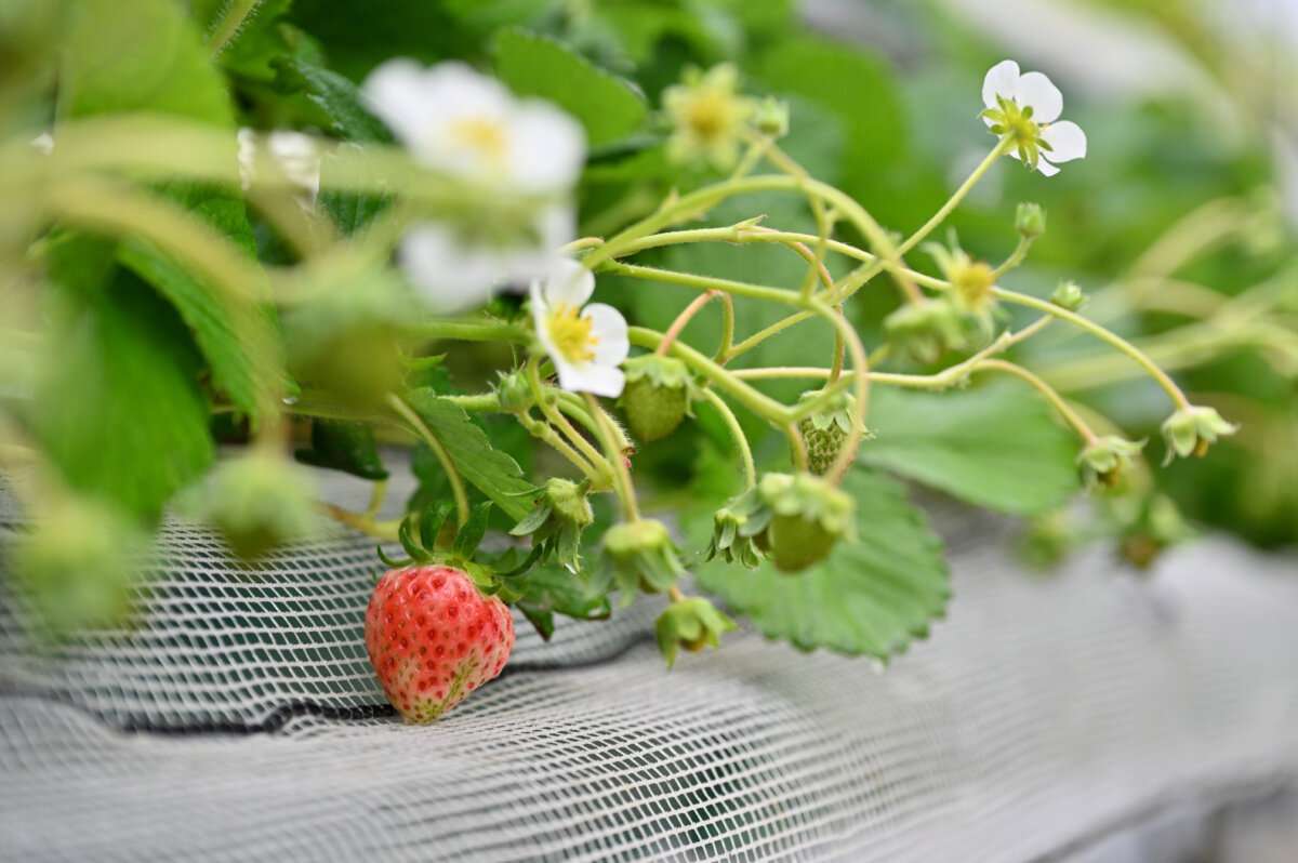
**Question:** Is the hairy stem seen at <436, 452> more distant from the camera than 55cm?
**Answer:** No

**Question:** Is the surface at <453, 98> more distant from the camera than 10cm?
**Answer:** Yes

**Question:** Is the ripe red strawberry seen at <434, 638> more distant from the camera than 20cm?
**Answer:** Yes

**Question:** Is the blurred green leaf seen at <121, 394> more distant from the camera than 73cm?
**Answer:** No

